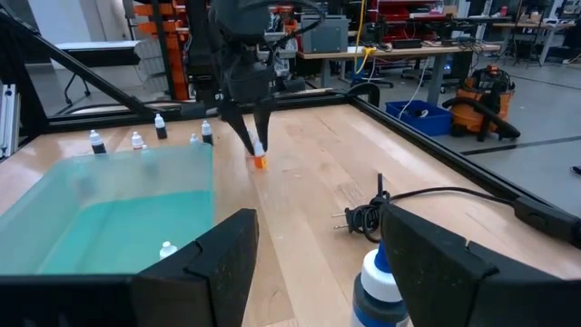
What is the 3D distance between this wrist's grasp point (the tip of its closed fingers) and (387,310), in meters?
0.092

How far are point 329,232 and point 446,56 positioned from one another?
286.5 cm

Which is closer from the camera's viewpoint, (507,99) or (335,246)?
(335,246)

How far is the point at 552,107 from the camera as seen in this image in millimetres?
3032

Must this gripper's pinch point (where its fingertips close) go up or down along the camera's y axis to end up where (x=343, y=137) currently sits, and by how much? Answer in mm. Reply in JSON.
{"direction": "up", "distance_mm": 71}

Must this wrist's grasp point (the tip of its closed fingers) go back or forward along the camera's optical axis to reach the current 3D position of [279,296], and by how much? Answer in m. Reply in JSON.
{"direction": "forward", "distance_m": 0.143}

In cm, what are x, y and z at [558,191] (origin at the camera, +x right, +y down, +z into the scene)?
(156.7, 15.4, 171.7)

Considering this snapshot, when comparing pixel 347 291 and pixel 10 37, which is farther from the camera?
pixel 10 37

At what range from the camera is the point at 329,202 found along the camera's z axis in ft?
1.231

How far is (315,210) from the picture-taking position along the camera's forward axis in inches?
14.17

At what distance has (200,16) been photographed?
58.7 centimetres

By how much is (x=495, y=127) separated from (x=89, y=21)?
4.722 metres

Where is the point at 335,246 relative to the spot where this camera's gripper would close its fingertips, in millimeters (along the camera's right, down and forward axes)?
(34, 66, 195)

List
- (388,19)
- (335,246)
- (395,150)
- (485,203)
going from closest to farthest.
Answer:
(335,246) < (485,203) < (395,150) < (388,19)

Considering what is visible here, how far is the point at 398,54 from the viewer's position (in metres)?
2.294

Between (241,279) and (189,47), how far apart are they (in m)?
0.639

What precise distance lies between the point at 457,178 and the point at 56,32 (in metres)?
4.803

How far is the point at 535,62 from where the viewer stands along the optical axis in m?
4.769

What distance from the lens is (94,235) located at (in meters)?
0.345

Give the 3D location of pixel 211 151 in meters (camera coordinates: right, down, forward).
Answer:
(-0.113, -0.019, 0.409)

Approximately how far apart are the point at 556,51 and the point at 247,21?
572.9 cm

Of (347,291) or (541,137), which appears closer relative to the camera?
(347,291)

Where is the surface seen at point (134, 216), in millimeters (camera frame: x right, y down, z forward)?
(-203, 66, 376)

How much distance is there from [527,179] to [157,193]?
2.199 meters

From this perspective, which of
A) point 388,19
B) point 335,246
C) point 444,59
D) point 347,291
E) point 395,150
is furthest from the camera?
point 388,19

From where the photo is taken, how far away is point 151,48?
8.481 ft

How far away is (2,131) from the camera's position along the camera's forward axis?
533mm
